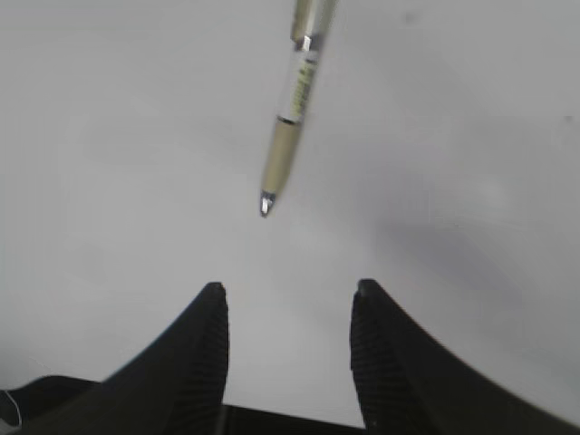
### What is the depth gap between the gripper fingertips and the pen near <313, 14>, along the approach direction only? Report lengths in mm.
117

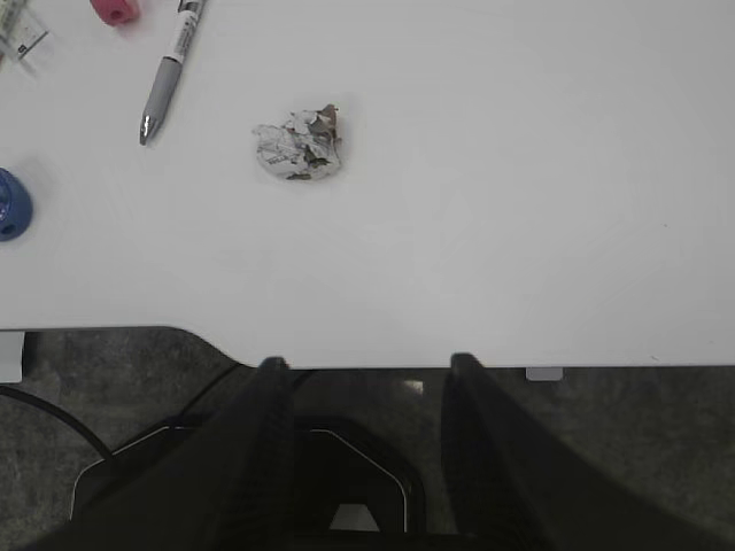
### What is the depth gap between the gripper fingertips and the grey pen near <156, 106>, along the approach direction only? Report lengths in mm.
251

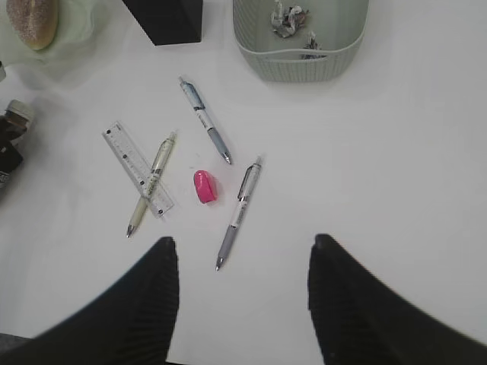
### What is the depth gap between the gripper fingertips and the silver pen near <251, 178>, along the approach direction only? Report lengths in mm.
322

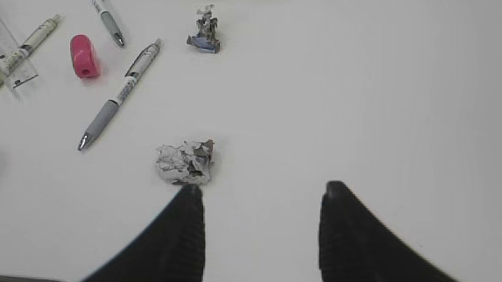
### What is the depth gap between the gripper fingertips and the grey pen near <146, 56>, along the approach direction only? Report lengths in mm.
335

